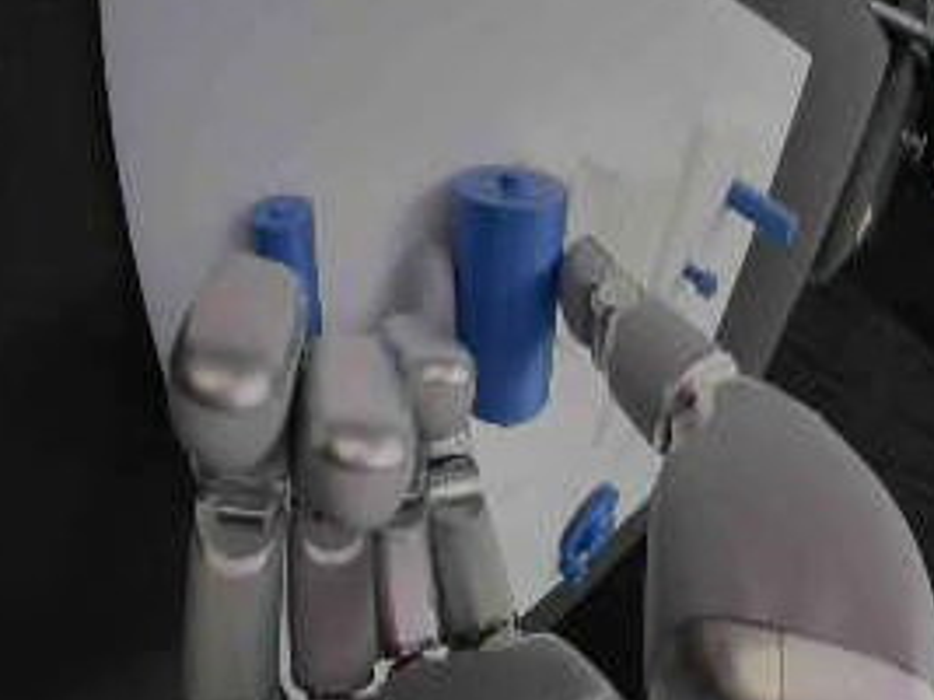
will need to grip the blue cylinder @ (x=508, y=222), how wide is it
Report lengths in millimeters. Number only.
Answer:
29
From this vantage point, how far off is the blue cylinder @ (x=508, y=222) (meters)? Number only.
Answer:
0.118
